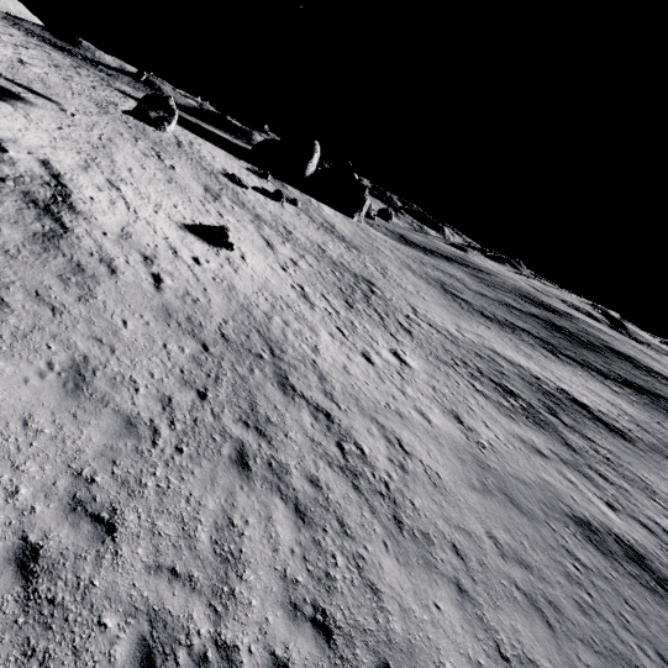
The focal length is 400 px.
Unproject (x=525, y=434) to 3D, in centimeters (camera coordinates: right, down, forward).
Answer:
(991, 514, 2040)

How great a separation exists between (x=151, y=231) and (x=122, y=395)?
10.2 metres

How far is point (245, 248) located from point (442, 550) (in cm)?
1769

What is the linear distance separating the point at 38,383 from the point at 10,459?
1852mm

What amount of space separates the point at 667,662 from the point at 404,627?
27.8 feet

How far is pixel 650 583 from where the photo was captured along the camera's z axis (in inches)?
530

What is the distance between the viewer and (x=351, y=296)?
2660 centimetres

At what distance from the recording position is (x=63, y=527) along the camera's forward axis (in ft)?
20.7

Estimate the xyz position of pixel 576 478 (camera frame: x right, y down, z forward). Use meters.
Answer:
(11.26, 6.68, 18.35)

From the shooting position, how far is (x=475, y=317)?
4427 centimetres

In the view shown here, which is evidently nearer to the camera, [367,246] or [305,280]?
[305,280]

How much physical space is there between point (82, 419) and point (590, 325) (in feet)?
279

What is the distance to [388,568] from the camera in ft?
29.2

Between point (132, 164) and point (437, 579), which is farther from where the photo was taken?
point (132, 164)

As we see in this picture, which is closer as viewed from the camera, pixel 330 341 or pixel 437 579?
pixel 437 579

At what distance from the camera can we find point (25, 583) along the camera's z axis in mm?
5557

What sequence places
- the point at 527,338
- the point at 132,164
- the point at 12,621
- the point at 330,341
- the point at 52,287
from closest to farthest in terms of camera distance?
the point at 12,621, the point at 52,287, the point at 330,341, the point at 132,164, the point at 527,338

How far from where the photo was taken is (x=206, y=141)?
4288 cm

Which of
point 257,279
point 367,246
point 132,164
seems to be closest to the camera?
point 257,279

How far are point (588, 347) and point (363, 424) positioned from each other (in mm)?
54310

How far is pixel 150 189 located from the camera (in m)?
20.9

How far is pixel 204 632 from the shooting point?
6.17 m

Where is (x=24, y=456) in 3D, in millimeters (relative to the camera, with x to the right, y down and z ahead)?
(-5208, 2046, 6817)
